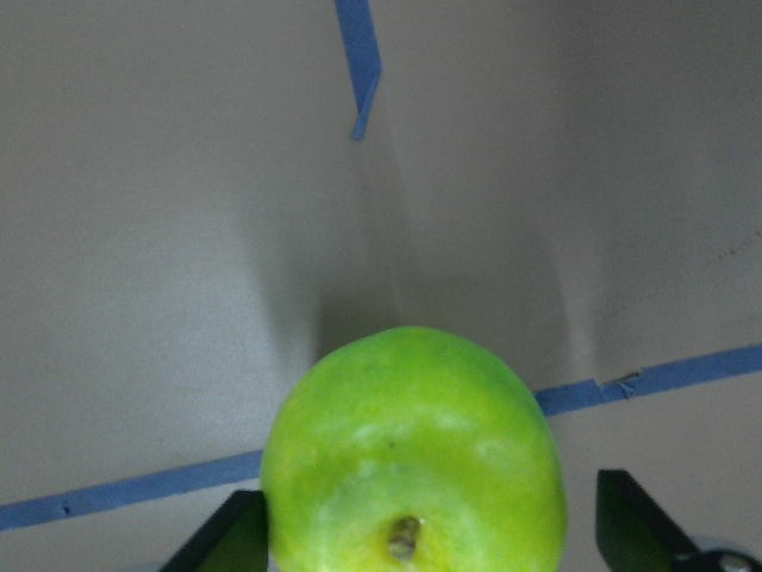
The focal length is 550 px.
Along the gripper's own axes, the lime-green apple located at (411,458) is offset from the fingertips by 0.6 cm left, 2.5 cm up and 3.8 cm back.
